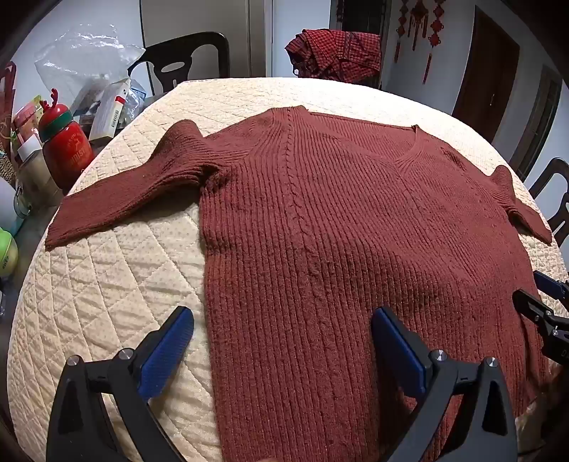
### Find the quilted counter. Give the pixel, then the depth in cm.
x=113, y=284, 12.0 cm

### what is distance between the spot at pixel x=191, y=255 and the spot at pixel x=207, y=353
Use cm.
6.5 cm

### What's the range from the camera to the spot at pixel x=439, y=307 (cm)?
10.1 cm

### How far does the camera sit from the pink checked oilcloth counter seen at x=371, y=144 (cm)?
Not found

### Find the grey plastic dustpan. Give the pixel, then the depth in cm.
No grey plastic dustpan in this image

